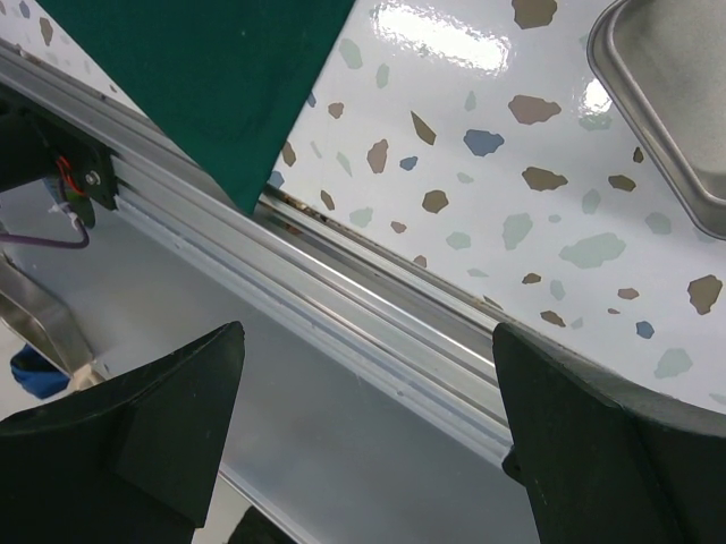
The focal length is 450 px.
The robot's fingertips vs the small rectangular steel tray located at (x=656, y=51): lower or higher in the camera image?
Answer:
Lower.
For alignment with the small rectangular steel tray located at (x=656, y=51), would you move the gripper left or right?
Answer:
right
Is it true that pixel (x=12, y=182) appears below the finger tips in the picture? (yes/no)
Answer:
No.
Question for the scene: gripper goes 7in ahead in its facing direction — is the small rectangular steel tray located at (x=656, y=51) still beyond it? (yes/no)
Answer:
No.
